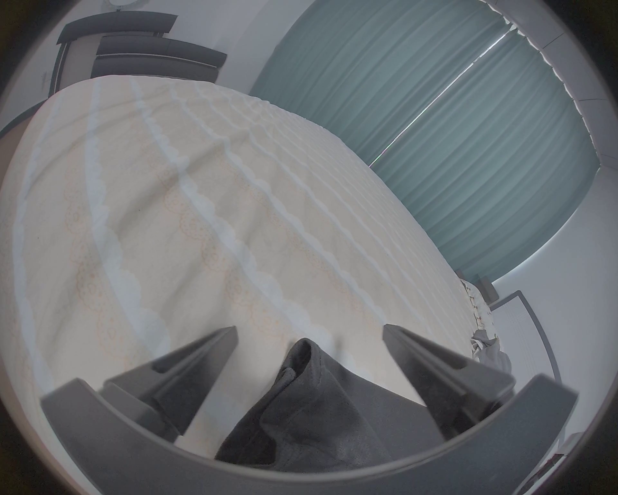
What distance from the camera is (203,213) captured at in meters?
0.119

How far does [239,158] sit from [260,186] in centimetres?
5.5

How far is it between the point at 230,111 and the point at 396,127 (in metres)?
1.413

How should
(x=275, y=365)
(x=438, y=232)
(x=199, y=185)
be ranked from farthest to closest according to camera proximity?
1. (x=438, y=232)
2. (x=199, y=185)
3. (x=275, y=365)

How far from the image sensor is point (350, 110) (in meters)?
1.208

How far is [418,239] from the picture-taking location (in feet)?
1.930

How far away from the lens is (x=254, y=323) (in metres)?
0.099

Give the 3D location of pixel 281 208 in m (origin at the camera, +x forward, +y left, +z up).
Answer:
(0.181, 0.030, 0.043)

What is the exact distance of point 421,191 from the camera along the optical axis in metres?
1.235

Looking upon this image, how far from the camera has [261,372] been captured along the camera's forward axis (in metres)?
0.083

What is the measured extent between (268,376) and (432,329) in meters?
0.310

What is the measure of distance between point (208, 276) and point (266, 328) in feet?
0.165

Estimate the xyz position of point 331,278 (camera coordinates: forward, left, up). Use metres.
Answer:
(0.165, -0.023, -0.030)

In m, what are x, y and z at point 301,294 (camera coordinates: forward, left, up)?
(0.134, 0.006, -0.038)

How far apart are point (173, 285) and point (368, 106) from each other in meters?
1.727

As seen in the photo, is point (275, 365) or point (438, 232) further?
point (438, 232)

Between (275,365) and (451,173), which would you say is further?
(451,173)

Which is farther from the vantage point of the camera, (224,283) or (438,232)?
(438,232)

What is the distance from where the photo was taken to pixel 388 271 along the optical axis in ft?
0.834

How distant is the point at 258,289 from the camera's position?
0.375ft

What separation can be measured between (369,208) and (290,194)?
0.250m

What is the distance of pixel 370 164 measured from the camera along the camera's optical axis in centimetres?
134.8

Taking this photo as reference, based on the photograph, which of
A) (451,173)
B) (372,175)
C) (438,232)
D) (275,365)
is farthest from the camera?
(438,232)
